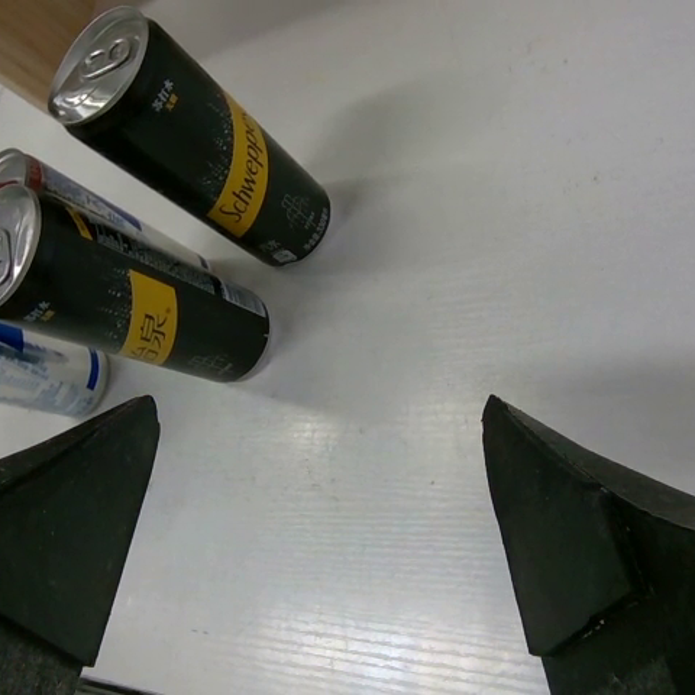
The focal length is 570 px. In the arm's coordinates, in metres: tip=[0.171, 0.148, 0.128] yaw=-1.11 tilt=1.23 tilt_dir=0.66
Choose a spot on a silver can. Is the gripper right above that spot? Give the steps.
Silver can: at (12, 165)
Going straight down, the gripper lands at: (469, 461)
Offset right in the image: about -0.166 m
Offset up in the image: about 0.131 m
Image right, in the arm's axes = (cos(yaw), sin(yaw)) = (cos(-1.11), sin(-1.11)) = (0.445, -0.896)
Image up, in the arm's axes = (-sin(yaw), cos(yaw)) = (0.896, 0.445)
Move = offset right * image right + offset up * image up = -0.166 * (0.445, -0.896) + 0.131 * (0.896, 0.445) = (0.044, 0.207) m
Target = tip + move = (0.171, 0.148) + (0.044, 0.207) = (0.215, 0.355) m
Length of the move = sqrt(0.044^2 + 0.207^2) = 0.212 m
Lined up (within 0.02 m)? 0.212 >= 0.02, so no
